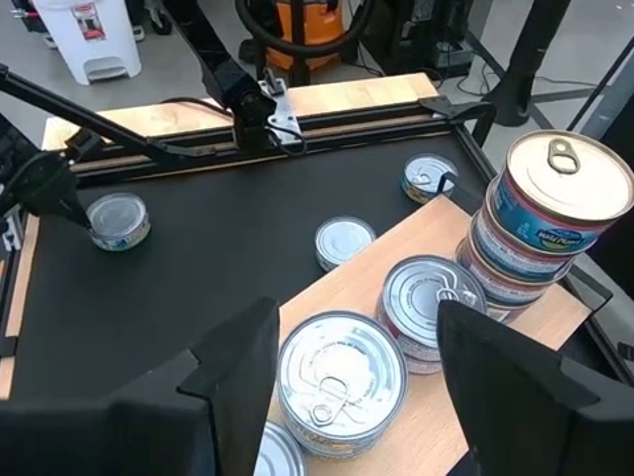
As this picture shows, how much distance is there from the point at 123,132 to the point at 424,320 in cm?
53.6

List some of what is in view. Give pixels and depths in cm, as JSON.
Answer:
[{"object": "shelf tins", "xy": [427, 298], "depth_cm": 34.6}]

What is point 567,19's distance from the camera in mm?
2838

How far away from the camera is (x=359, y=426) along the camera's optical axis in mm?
261

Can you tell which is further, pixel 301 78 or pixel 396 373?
pixel 301 78

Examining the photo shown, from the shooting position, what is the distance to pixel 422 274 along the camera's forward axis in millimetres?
359

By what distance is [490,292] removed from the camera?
0.357m

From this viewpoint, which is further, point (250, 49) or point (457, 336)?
point (250, 49)

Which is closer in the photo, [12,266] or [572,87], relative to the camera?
[12,266]

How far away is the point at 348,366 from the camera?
0.922 feet

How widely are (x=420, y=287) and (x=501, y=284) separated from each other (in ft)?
0.214

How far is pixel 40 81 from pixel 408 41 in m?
1.965

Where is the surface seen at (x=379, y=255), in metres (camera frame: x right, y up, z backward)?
(0.066, -0.019, -0.444)

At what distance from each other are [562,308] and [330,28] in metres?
2.045

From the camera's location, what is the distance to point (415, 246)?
0.452 m

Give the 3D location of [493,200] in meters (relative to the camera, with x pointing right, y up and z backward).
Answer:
(0.134, 0.028, -0.321)

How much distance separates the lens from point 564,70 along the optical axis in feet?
8.053

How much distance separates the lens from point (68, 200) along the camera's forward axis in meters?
0.552
